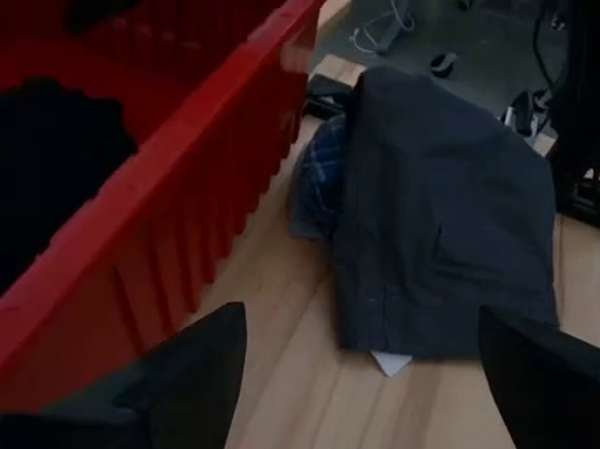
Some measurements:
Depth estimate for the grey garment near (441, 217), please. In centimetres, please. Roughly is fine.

It's about 40 cm away.

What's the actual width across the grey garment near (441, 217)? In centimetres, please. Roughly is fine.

roughly 20 cm

